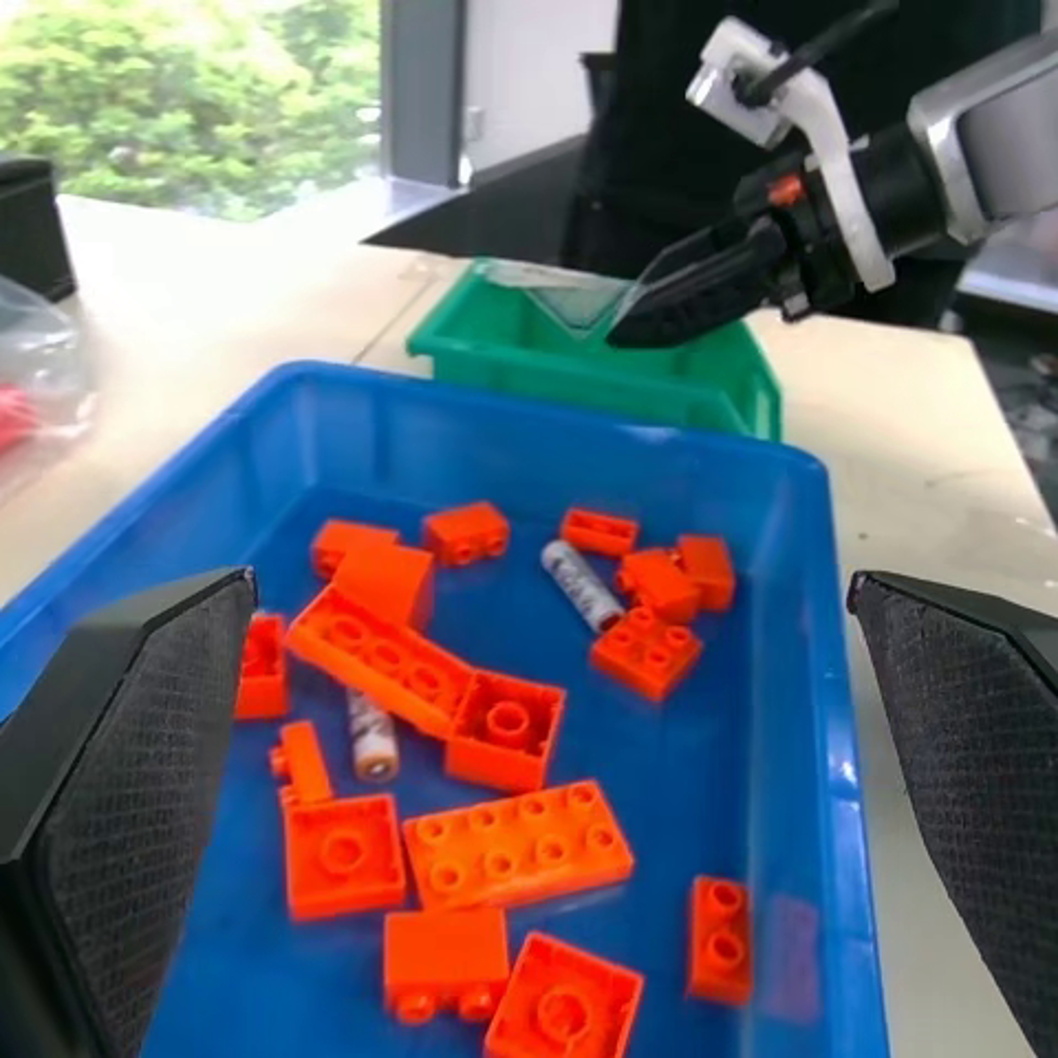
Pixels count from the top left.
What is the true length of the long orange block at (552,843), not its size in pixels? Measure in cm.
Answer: 5.5 cm
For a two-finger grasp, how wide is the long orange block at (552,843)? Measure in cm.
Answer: 2.8 cm
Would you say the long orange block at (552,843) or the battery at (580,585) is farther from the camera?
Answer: the battery
